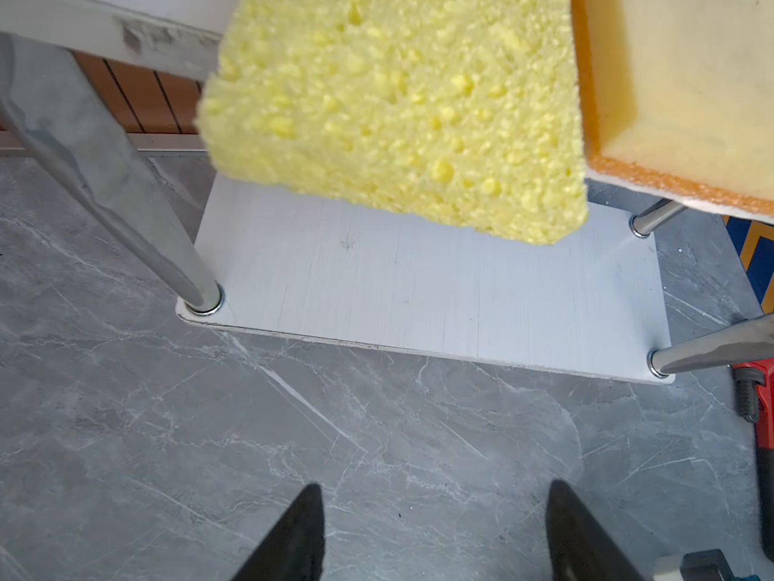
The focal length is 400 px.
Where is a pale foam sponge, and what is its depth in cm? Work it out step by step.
Location: (389, 93)
Edge pixels: (206, 86), (577, 86)
Apparent size = 577 − 206 = 371 px
Real size ≈ 8.1 cm
Depth = focal length × real size ÷ apparent size = 400 × 8.1 ÷ 371 = 8.7 cm
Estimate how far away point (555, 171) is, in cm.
8.8
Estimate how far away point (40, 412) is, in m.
0.33
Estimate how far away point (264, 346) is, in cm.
39.5
